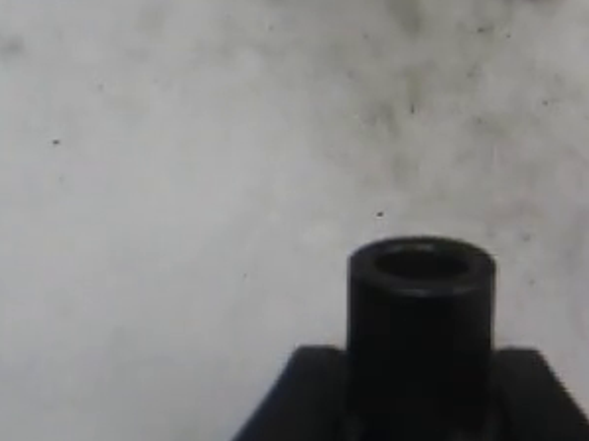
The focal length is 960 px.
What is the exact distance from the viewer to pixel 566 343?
13.70 inches

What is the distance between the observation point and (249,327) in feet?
1.087

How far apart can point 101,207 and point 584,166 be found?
0.172 meters

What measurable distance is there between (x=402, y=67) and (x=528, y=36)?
0.167 ft

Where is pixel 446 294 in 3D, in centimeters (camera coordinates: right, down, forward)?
(1.7, 0.8, 10.6)

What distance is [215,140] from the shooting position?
33.1 centimetres

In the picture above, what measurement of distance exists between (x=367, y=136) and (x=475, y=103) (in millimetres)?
43

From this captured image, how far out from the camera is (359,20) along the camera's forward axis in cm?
33.8

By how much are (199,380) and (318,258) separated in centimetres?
5.5

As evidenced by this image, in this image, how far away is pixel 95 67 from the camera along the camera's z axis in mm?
325

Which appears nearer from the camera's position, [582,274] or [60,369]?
[60,369]

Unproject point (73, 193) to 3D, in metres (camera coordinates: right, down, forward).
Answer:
(-0.070, -0.009, 0.324)

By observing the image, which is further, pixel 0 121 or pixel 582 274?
pixel 582 274

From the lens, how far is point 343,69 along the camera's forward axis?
0.337 meters

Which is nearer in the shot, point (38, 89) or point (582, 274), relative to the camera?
point (38, 89)

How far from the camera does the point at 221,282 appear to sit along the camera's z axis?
0.330m

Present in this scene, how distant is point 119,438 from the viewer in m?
0.325

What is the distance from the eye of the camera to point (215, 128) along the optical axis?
33.1 cm

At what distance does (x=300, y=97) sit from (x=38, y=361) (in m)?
0.119

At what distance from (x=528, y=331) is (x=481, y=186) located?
0.056 m

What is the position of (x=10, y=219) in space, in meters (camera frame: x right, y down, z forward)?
(-0.088, -0.001, 0.321)
